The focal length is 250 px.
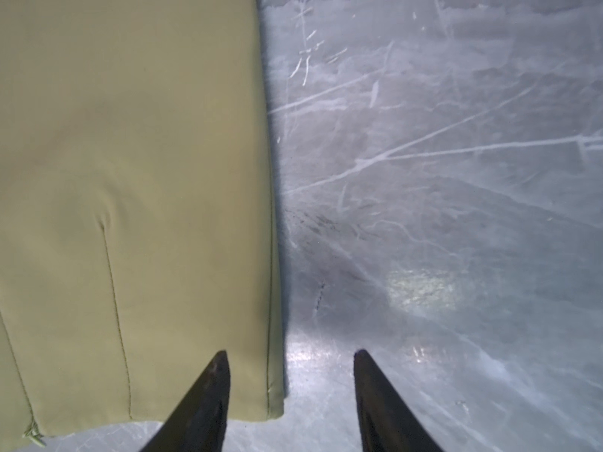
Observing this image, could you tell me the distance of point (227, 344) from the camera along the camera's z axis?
0.438 feet

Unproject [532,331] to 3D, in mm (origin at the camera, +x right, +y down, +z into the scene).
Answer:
(102, 43, 118)

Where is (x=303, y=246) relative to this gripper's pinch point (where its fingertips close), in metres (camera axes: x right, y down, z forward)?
(0.006, -0.038, 0.032)

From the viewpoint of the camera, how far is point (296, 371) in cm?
13.3

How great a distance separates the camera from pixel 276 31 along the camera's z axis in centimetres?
12.2

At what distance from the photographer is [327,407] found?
0.132 m

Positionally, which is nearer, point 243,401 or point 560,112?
point 560,112

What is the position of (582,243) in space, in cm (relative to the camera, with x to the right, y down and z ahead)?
(11.9, 0.7, 11.3)

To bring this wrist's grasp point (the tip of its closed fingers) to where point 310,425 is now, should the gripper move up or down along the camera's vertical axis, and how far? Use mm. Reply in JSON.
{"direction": "down", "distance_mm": 48}

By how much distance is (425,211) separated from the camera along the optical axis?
0.120m

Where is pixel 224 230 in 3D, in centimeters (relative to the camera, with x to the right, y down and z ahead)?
(-4.0, 0.2, 13.0)

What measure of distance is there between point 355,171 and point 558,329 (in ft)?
0.357

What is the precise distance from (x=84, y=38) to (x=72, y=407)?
19.8 cm

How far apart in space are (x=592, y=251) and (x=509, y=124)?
6.1cm

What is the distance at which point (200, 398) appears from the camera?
71 mm

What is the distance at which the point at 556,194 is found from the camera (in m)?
0.113

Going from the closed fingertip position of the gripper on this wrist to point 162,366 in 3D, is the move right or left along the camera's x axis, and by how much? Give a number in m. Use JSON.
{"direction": "left", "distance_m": 0.072}

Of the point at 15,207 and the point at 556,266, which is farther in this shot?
the point at 15,207

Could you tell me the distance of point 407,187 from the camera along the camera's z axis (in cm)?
12.0

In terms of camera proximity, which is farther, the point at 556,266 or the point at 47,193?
the point at 47,193

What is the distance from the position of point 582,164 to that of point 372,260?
0.309 ft

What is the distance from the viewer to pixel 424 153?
0.118 m

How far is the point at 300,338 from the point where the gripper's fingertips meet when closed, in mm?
36

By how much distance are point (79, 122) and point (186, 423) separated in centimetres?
15.4

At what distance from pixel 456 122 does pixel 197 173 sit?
0.410ft
